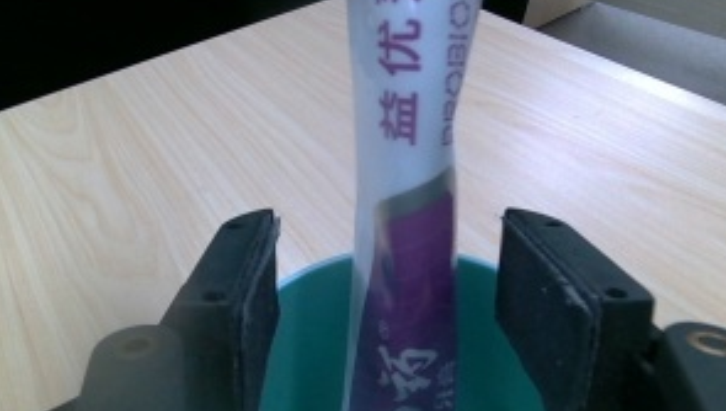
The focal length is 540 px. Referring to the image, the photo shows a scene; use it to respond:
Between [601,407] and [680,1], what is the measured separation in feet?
5.18

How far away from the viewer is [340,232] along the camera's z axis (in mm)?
283

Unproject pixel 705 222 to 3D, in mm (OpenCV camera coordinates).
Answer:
(171, 9, 274)

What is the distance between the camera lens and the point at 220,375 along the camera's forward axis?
71mm

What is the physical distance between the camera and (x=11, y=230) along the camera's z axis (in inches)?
11.70

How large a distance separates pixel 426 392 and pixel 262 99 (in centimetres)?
32.2

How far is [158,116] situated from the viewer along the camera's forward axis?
1.241 ft

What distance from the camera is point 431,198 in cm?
8.0

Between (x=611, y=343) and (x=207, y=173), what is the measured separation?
0.942 ft

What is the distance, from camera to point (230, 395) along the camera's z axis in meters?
0.07

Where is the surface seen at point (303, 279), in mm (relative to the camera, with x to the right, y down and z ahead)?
(-13, 16, 115)

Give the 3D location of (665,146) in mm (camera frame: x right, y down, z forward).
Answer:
(178, -35, 321)

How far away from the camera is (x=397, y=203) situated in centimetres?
7.9

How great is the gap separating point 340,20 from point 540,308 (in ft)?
1.43

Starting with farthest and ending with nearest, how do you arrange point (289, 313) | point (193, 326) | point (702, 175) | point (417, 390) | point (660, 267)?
point (702, 175) → point (660, 267) → point (289, 313) → point (417, 390) → point (193, 326)

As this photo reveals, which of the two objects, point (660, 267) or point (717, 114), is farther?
point (717, 114)

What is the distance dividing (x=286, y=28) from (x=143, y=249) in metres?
0.27

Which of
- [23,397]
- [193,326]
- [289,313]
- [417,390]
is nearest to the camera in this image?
[193,326]

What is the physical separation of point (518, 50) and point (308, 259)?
25.6cm

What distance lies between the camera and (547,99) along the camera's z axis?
366 mm

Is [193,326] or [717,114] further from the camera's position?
[717,114]

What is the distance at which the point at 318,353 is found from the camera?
0.14m

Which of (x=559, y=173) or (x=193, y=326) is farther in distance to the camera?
(x=559, y=173)
